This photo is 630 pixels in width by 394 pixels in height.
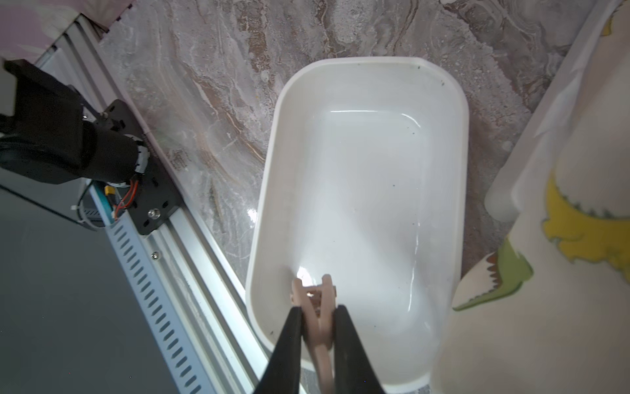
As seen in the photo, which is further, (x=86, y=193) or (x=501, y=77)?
(x=86, y=193)

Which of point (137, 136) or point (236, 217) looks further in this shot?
point (137, 136)

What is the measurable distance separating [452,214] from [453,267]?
1.47 inches

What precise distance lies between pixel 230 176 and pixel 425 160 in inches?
9.13

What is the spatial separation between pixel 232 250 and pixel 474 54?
34.5cm

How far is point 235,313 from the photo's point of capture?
25.9 cm

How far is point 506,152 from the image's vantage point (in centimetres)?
22.1

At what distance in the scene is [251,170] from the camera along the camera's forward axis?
280mm

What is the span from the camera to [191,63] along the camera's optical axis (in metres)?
0.327

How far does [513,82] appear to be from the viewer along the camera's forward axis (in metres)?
0.229

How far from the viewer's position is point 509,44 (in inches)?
9.29

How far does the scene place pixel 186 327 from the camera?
267 mm

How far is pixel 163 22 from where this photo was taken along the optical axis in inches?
13.85

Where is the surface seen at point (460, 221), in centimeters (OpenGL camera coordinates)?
(10.9, -2.0, -16.7)

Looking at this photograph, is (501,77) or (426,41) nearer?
(501,77)

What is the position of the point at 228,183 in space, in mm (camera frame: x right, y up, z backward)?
(-112, 12, -284)

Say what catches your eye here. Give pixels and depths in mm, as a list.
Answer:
- beige-pink clothespin (313, 297): 98 mm

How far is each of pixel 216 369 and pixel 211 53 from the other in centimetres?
38.7
